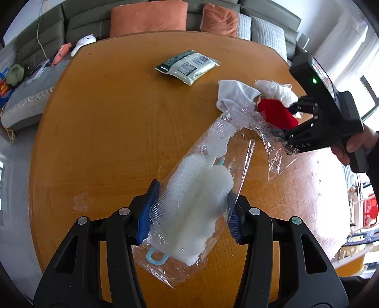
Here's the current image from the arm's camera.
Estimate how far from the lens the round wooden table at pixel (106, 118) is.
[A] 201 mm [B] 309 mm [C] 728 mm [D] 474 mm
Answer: [A]
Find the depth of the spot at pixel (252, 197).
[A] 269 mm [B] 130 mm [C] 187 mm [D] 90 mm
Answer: [C]
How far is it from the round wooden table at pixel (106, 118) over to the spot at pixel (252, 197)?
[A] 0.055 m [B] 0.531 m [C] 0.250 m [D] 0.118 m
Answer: [C]
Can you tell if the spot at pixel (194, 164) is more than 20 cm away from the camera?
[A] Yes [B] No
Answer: [B]
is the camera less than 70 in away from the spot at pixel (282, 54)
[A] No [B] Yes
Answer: [B]
